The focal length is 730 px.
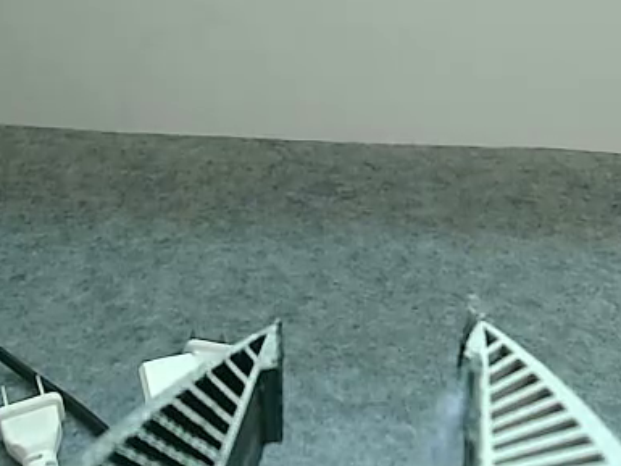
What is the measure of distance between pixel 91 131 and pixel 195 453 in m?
0.38

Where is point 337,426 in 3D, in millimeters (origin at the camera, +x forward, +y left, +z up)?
(272, -10, -72)

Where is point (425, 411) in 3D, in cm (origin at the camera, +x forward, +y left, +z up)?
(28.1, -4.4, -6.9)

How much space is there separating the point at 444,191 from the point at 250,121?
13.3 cm

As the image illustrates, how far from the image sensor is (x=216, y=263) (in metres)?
0.35

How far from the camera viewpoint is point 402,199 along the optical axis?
16.21 inches

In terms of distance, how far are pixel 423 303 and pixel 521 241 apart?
3.21 inches

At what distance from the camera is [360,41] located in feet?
1.43

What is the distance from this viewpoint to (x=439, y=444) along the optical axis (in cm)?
26.8

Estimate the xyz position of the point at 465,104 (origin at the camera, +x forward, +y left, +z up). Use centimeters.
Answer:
(45.9, -9.8, 8.2)

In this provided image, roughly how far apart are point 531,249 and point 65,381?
0.770 ft

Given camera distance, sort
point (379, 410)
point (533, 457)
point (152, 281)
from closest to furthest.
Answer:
point (533, 457), point (379, 410), point (152, 281)

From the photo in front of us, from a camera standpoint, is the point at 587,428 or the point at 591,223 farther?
the point at 591,223

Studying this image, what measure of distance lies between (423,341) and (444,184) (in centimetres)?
14.0

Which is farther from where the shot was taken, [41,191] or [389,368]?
[41,191]

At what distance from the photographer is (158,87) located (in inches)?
17.83

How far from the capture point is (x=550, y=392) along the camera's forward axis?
0.358 feet

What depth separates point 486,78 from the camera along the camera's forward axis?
1.474 feet

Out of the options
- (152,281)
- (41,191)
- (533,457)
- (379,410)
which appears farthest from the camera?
(41,191)

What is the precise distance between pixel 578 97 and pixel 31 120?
0.34 metres

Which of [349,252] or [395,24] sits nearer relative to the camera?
[349,252]

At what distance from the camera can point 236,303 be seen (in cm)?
32.7

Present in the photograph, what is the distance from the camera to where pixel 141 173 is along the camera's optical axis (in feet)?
1.37
